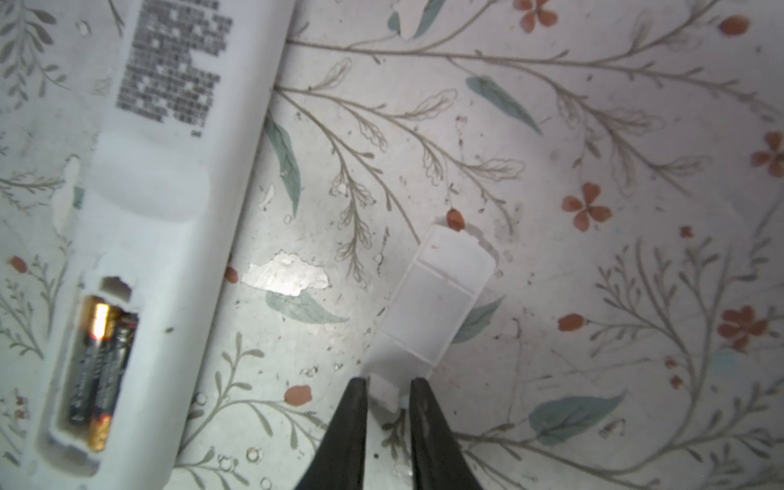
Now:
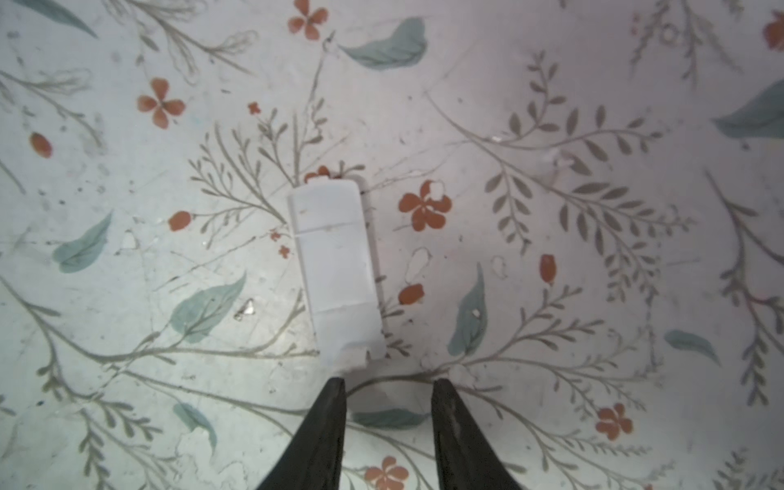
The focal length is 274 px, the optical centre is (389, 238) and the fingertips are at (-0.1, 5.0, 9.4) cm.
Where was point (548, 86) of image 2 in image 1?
out of view
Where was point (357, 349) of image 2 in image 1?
out of view
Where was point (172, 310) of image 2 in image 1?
[535, 407]
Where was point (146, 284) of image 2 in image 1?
[516, 374]
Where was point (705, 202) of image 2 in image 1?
out of view
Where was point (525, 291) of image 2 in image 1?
out of view
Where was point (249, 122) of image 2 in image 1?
[676, 244]
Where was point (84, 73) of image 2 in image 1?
[518, 165]
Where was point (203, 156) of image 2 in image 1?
[616, 266]
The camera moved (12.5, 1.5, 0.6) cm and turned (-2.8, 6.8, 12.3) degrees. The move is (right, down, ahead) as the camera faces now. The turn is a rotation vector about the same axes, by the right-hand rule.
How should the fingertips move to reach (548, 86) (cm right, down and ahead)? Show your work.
In image 1: out of view, so can't triangulate
Depth ≈ 9.1 cm
Right of the camera ≈ 5.3 cm
Down from the camera ≈ -4.7 cm
Offset = (right, down, depth) - fingertips = (5.3, -4.7, 9.1) - (-0.1, 5.0, 9.4) = (5.4, -9.7, -0.3) cm
Between the fingers? no
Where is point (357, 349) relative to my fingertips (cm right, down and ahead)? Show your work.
In image 1: out of view, so can't triangulate
Depth ≈ 9.9 cm
Right of the camera ≈ -1.1 cm
Down from the camera ≈ 3.8 cm
Offset = (right, down, depth) - fingertips = (-1.1, 3.8, 9.9) - (-0.1, 5.0, 9.4) = (-1.0, -1.2, 0.5) cm
Between the fingers? maybe
